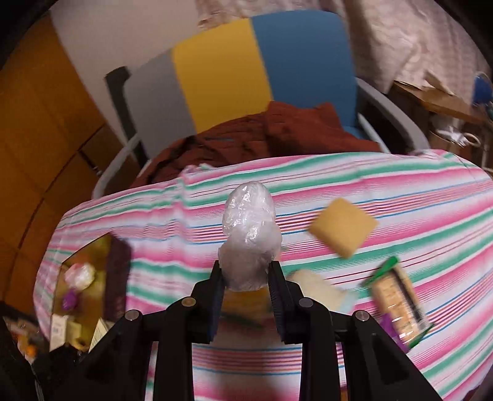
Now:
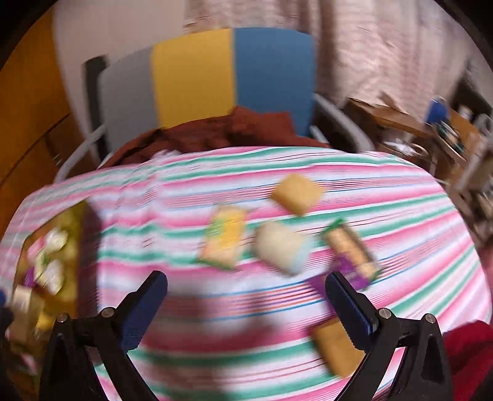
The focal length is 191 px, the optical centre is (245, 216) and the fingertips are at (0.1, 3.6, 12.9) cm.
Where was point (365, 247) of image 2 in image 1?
[416, 296]
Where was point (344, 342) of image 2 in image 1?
out of view
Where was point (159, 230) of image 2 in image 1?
[183, 270]
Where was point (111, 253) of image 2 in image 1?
[137, 291]
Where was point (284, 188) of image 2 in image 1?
[326, 219]
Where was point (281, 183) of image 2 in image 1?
[323, 211]
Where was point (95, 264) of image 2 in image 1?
[123, 299]
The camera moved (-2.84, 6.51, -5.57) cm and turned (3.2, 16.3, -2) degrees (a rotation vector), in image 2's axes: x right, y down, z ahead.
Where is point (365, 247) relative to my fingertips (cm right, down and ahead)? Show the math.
Same point in image 1: (416, 296)
Lens distortion: too large to triangulate
Depth by eye: about 22.7 cm
Right of the camera: about 16.8 cm
Down from the camera: about 4.4 cm
From the fingertips = (right, down, depth) - fingertips = (16.8, 4.4, 22.7) - (0.1, 3.6, 12.9) = (16.7, 0.8, 9.8) cm
Would the fingertips close on that exact spot? no
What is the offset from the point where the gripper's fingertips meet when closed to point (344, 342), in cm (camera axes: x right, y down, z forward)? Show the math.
Same point in image 1: out of view, so can't triangulate
Depth by eye: about 14.2 cm
Right of the camera: about 10.1 cm
Down from the camera: about 12.8 cm
From the fingertips = (right, down, depth) - fingertips = (10.1, 12.8, 14.2) - (0.1, 3.6, 12.9) = (10.0, 9.2, 1.3) cm
Would the fingertips close on that exact spot? no
